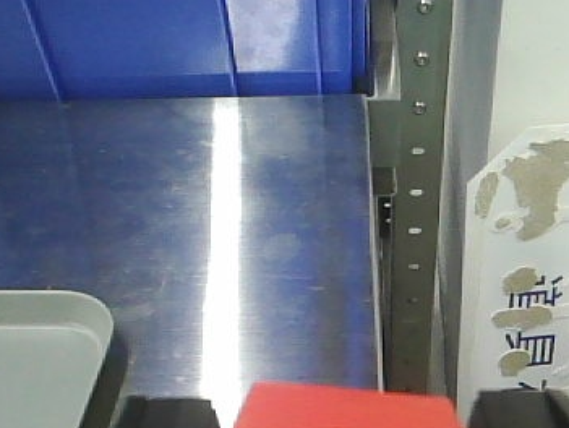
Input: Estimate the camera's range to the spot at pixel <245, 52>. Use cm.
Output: Roughly 61.0 cm.
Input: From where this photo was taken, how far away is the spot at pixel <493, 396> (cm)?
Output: Roughly 10.5 cm.
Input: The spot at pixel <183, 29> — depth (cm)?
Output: Roughly 59.7 cm.
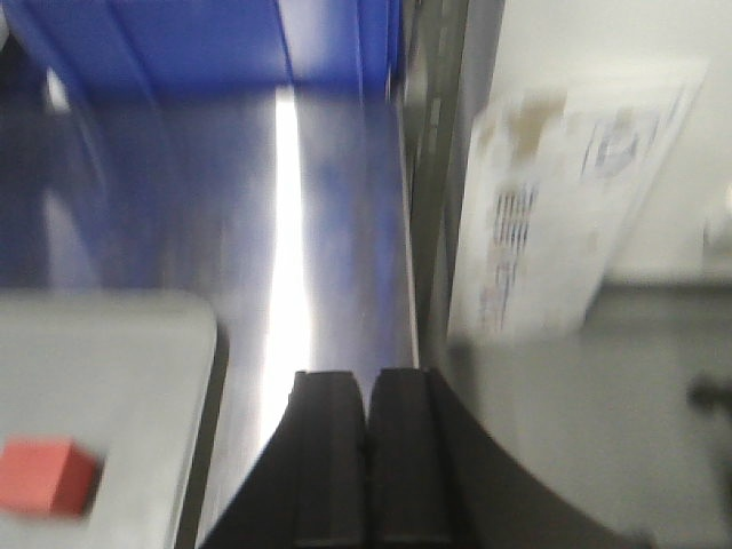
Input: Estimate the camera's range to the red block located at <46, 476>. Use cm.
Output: Roughly 29.0 cm.
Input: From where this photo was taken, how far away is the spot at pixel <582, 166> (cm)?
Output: Roughly 89.3 cm.
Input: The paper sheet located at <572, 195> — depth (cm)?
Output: Roughly 94.2 cm.
